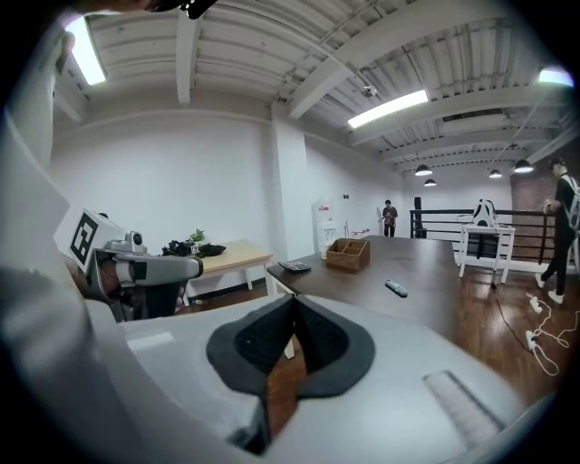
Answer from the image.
Find the distance between point (368,292) and the camera. No need to be exact.
43 cm

Judging from the image, how far is point (389,186) from point (405,190)? No need to be exact.
208 cm

camera to point (323,161) distance pls
No need to be exact.
262 cm

Compute the depth of point (222,192) in camera coordinates. No need to be exact.
171 cm

